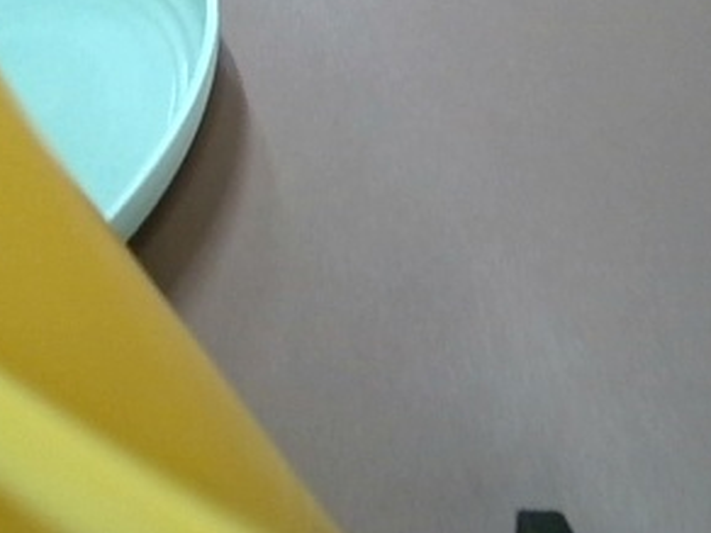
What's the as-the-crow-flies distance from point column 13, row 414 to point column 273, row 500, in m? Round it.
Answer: 0.05 m
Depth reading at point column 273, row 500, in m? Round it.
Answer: 0.12 m
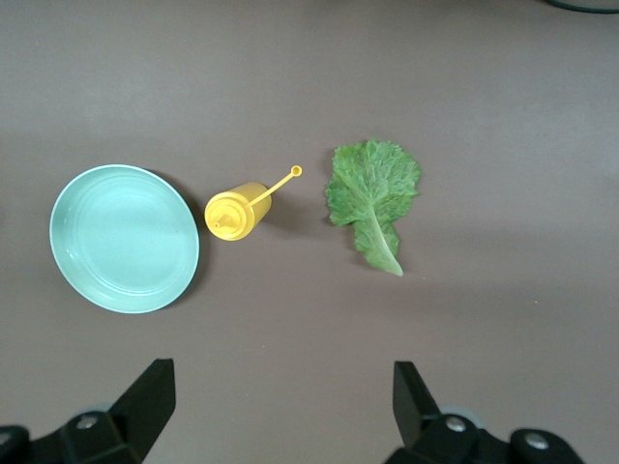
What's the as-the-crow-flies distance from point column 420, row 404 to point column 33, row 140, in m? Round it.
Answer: 0.58 m
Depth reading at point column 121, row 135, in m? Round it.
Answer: 0.48 m
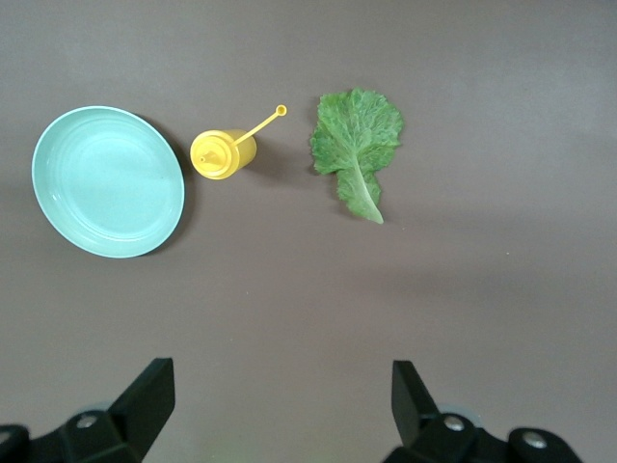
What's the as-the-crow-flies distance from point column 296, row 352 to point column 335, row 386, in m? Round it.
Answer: 0.08 m
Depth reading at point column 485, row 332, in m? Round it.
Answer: 0.55 m
